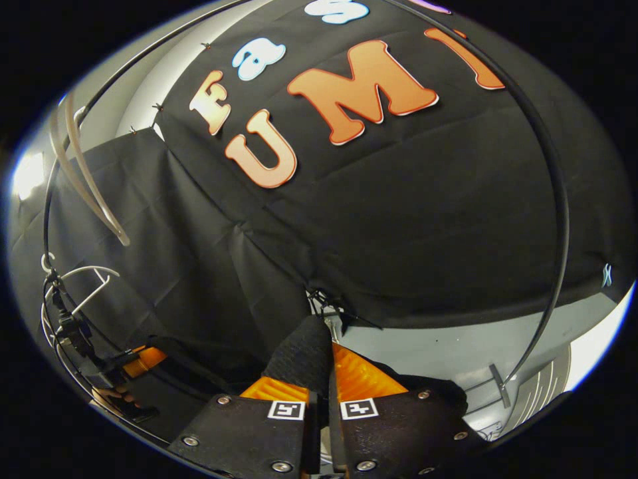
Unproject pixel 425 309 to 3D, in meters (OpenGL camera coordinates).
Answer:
(0.562, -0.418, -0.967)

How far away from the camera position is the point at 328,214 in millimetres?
832

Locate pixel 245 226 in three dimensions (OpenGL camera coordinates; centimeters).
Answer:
(-39.0, 7.9, -107.9)

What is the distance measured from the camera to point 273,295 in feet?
3.60

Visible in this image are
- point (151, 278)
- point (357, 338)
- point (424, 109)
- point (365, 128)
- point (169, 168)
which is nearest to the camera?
point (424, 109)

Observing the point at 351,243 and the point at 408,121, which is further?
the point at 351,243

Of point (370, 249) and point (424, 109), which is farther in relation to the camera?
point (370, 249)

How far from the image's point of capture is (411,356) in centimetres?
93.6

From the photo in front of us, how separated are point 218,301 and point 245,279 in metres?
0.20

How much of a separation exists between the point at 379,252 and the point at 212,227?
0.85 m

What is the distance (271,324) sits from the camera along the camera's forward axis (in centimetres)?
104.7

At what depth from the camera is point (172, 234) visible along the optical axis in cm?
88.2

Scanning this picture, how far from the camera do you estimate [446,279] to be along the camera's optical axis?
0.79m

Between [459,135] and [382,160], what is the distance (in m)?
0.27

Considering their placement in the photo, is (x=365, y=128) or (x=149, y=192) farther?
(x=149, y=192)

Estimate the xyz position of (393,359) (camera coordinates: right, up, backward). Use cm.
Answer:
(42.3, -77.2, -97.5)

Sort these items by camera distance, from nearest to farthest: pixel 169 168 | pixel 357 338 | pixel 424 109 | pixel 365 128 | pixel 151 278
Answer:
pixel 424 109 < pixel 365 128 < pixel 151 278 < pixel 169 168 < pixel 357 338

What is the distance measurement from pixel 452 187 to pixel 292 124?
1.895 ft

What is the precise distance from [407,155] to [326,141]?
0.870 feet

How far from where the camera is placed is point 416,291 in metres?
0.91

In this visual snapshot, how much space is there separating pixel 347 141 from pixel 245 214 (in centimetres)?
66.7

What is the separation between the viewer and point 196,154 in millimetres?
904

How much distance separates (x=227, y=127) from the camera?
728 millimetres
